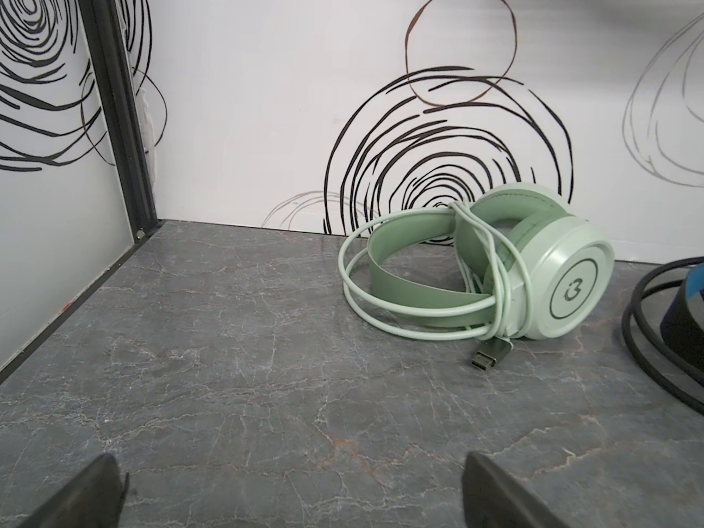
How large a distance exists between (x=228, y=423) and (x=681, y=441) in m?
0.31

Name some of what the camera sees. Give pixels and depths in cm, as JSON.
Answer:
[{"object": "mint-green headset", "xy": [566, 279], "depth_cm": 31.0}, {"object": "USB plug", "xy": [491, 355], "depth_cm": 32.4}]

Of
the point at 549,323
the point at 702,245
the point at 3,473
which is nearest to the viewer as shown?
the point at 3,473

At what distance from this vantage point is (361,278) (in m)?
0.41

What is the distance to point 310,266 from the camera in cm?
42.3

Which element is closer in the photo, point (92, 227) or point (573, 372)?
point (573, 372)

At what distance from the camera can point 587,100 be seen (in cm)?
46.8

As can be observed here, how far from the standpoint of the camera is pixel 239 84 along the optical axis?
0.45m

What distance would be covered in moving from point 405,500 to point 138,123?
503 mm

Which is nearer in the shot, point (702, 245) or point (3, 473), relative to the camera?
point (3, 473)

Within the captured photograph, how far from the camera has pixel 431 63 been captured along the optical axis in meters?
0.45

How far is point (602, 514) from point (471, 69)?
0.41 metres

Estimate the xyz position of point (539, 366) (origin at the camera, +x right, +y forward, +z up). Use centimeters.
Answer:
(15.0, 33.2, -7.9)

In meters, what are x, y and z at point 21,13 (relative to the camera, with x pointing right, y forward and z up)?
(-0.319, 0.302, 0.227)

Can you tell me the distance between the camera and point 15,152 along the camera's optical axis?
30.4 centimetres

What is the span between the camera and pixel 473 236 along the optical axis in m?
0.36

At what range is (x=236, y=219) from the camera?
1.746 feet

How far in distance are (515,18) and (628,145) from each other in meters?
0.20
